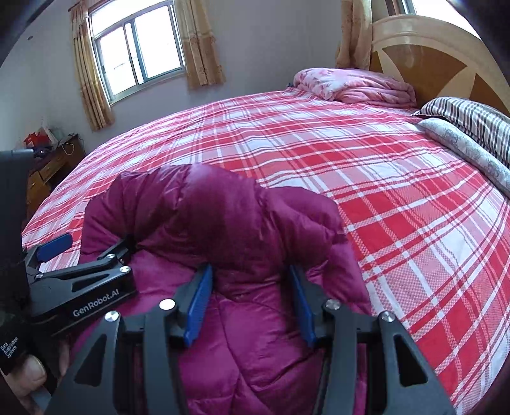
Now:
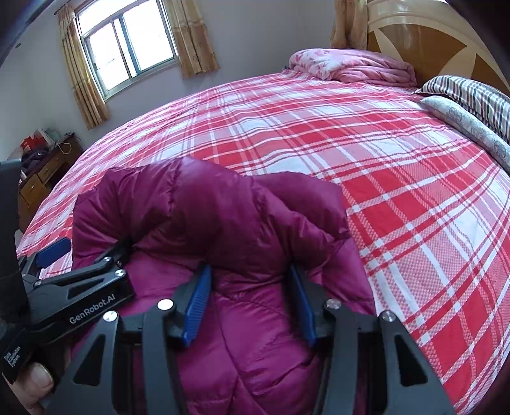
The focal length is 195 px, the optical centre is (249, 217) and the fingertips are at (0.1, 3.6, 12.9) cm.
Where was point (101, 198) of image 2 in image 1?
[110, 197]
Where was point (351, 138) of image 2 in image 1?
[349, 161]
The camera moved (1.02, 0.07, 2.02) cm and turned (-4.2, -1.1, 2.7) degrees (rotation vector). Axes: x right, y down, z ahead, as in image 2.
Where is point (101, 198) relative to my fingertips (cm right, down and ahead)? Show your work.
In image 1: (110, 197)
Lens distortion: too large to triangulate
Depth ~ 13.2 cm
Right of the camera ~ -12.6 cm
Down from the camera ~ -1.6 cm
From the fingertips = (right, down, depth) - fingertips = (-12.6, -1.6, 13.2) - (0.1, 3.6, 12.9) = (-12.7, -5.2, 0.3) cm
If I closed now, would that point be between the fingertips? no
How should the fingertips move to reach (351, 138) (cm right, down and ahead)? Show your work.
In image 1: (349, 161)
Lens distortion: too large to triangulate
Depth ~ 24.5 cm
Right of the camera ~ 15.2 cm
Down from the camera ~ -11.8 cm
From the fingertips = (right, down, depth) - fingertips = (15.2, -11.8, 24.5) - (0.1, 3.6, 12.9) = (15.1, -15.4, 11.6) cm
If I closed now, would that point be between the fingertips? no
